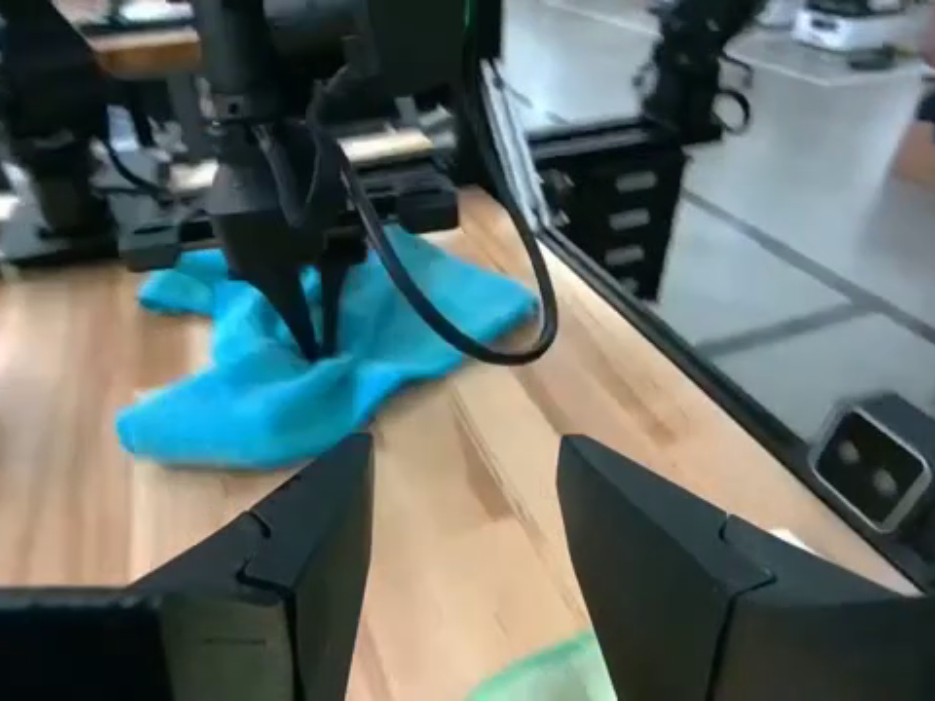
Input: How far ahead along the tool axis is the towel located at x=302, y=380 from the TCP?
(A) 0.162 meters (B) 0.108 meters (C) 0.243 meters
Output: (C)
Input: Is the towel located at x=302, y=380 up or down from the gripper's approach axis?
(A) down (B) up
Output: (A)
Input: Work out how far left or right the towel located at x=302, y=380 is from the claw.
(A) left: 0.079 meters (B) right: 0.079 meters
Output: (A)
